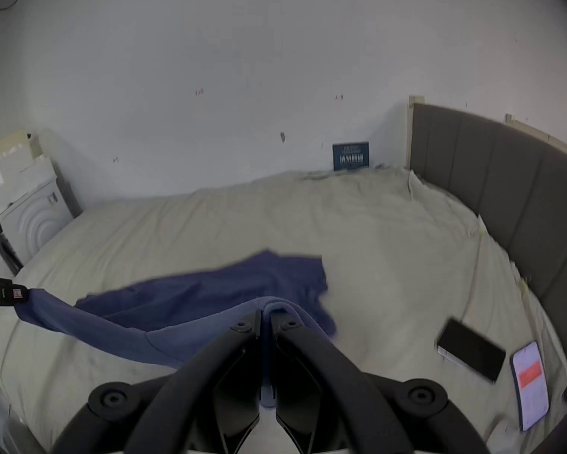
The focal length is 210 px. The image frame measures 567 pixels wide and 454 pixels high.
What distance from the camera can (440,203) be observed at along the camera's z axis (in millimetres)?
544

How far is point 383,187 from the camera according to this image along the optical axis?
0.708m

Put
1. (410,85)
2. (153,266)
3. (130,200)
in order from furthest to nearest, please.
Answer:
1. (130,200)
2. (410,85)
3. (153,266)

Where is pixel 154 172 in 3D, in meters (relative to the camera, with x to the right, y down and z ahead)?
(-0.708, -0.298, 1.001)

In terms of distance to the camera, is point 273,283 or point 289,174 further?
point 289,174

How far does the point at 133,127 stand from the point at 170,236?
0.724 metres

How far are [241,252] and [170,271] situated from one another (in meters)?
0.199

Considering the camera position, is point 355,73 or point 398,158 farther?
point 398,158

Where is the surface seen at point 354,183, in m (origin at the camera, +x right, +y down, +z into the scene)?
(0.277, -0.166, 0.782)

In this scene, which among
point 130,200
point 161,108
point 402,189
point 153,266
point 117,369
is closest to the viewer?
point 117,369

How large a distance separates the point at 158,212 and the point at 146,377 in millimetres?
711

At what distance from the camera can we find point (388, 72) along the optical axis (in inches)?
27.96

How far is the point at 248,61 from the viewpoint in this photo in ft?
2.343

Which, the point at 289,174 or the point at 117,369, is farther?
the point at 289,174

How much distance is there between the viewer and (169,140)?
90.6 cm

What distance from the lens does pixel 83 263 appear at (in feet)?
1.806

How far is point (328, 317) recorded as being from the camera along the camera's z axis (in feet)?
1.122

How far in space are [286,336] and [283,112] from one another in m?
0.941

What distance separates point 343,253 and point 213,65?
2.983 ft

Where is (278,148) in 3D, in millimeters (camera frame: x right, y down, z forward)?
(-19, -363, 936)

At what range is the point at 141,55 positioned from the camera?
0.641 metres

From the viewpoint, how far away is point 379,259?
437mm

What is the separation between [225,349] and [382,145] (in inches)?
41.99
